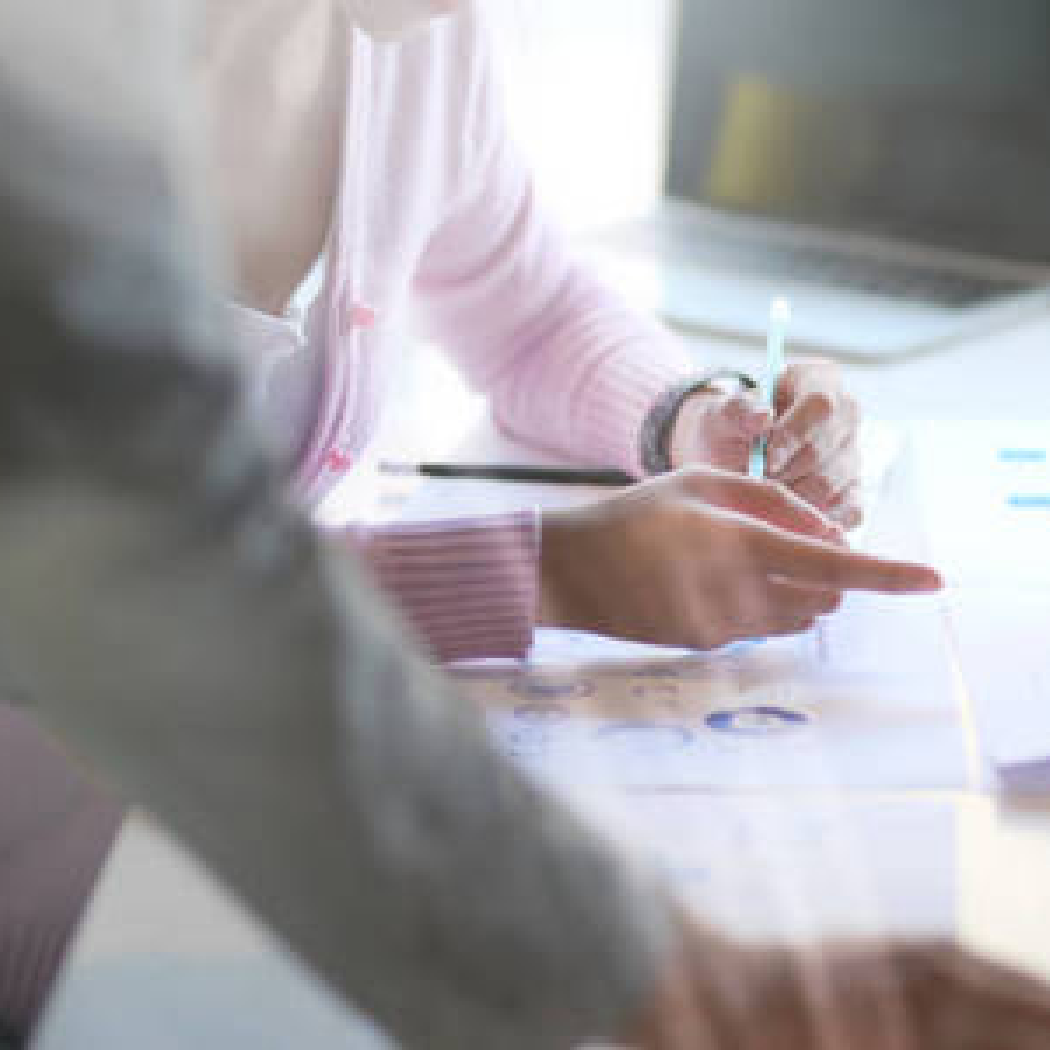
| Euclidean the laptop keyboard near (831, 267)–the blue pen near (775, 369) | 0.42 m. |
| the laptop keyboard length | 0.25 m. |
| width across the blue pen | 0.01 m. |
| more remote of the blue pen and the laptop keyboard | The laptop keyboard. |
